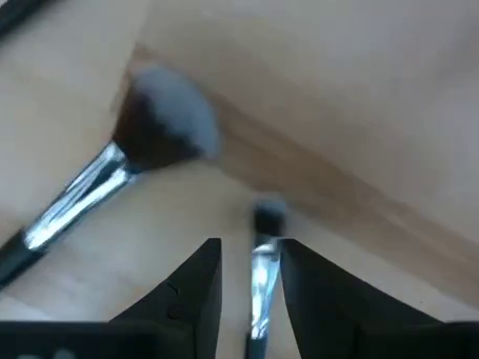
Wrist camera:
Gripper direction (vertical, image) to get away from the fluffy-headed brush near (157, 124): down.
For the ferrule near (262, 267) to get to the fluffy-headed brush near (157, 124), it must be dragged across the image to the left.
The ferrule near (262, 267) is the target; the vertical direction the fluffy-headed brush near (157, 124) needs to travel in the image is down.
